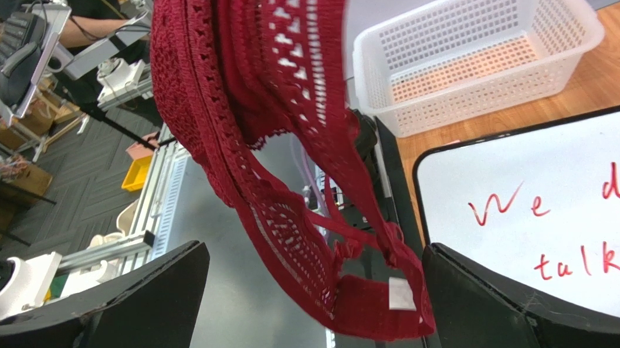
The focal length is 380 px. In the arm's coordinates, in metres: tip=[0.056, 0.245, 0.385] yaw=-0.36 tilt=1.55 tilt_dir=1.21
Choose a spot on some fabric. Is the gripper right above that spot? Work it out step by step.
Fabric: at (247, 57)
Where the gripper would land: (367, 321)
Error right in the image ≈ 0.005 m (measured parallel to the ground, though from here the point appears left of the landing spot)
Error up in the image ≈ 0.033 m
Image right, in the arm's axes = (cos(yaw), sin(yaw)) = (cos(-0.36), sin(-0.36)) = (0.936, -0.352)
Image up, in the arm's axes = (-sin(yaw), cos(yaw)) = (0.352, 0.936)
Move = error right * image right + error up * image up = 0.005 * (0.936, -0.352) + 0.033 * (0.352, 0.936) = (0.016, 0.029) m
Target = tip + move = (0.056, 0.245) + (0.016, 0.029) = (0.072, 0.274) m
Distance to move = sqrt(0.016^2 + 0.029^2) = 0.033 m
Lined up (within 0.02 m)? 0.033 >= 0.02, so no
